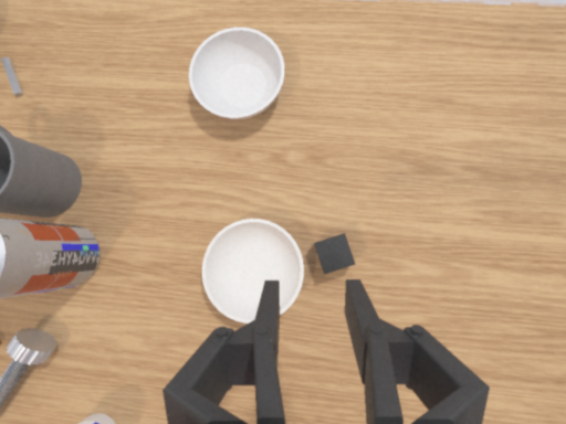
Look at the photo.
<question>Does the can @ (10, 258) fall at a range of less than 56 cm from the camera? True or false?</question>
<answer>true</answer>
<question>Distance from camera to the spot at (542, 421): does it exceed 20 cm? True or false?</question>
<answer>true</answer>
<question>Estimate the true distance between the bowl @ (249, 266) and the block @ (334, 253). Answer in centimetres.</question>
<answer>Straight line: 9 cm.</answer>
<question>Could you estimate how far the spot at (377, 150) is from the camera in centimetres?</question>
<answer>Estimated at 36 cm.</answer>
